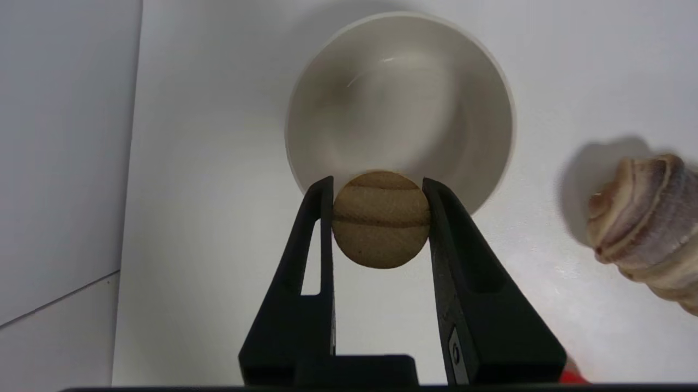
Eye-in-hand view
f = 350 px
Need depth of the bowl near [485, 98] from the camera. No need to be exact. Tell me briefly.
I'd estimate 19 cm.
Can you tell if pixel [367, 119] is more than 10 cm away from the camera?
Yep.
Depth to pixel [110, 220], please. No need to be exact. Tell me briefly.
27 cm, roughly.
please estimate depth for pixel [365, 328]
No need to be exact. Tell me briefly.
Close to 26 cm.
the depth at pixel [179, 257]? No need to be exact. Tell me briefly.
About 28 cm from the camera.
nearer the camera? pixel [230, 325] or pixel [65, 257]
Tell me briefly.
Pixel [65, 257] is nearer.
